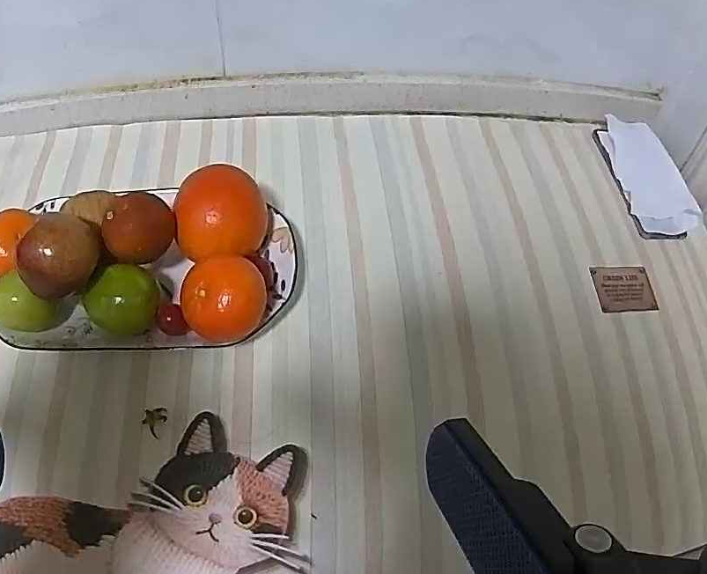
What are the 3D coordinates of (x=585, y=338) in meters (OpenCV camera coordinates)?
(0.208, 0.045, 0.452)

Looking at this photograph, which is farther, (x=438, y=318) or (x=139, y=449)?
(x=438, y=318)

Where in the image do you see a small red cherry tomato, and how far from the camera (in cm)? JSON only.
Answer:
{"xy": [171, 320], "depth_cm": 38.5}

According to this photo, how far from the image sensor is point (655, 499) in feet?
1.254

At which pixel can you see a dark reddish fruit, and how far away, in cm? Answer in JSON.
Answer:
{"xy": [137, 226], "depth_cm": 36.2}

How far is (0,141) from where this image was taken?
504 millimetres

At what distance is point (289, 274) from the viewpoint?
1.380 feet

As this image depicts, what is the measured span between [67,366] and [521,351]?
36.8 cm

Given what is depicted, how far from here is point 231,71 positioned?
513 millimetres

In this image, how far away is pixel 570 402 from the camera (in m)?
0.420

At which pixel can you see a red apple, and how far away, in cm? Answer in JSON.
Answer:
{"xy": [59, 255], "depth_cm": 32.9}

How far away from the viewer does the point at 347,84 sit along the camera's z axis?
1.758 feet

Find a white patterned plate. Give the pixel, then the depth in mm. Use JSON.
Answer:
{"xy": [288, 279], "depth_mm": 420}

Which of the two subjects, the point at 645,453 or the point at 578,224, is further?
the point at 578,224

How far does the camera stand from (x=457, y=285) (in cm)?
46.5

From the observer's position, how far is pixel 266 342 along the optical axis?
1.371 feet

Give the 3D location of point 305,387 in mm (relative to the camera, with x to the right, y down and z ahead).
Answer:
(-35, 75, 402)

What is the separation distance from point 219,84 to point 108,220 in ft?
0.737

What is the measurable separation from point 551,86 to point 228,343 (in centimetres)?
45.3

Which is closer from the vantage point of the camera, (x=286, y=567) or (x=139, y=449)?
(x=286, y=567)

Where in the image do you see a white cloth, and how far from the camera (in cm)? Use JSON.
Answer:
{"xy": [648, 183], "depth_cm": 53.1}

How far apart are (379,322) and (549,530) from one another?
0.355 m
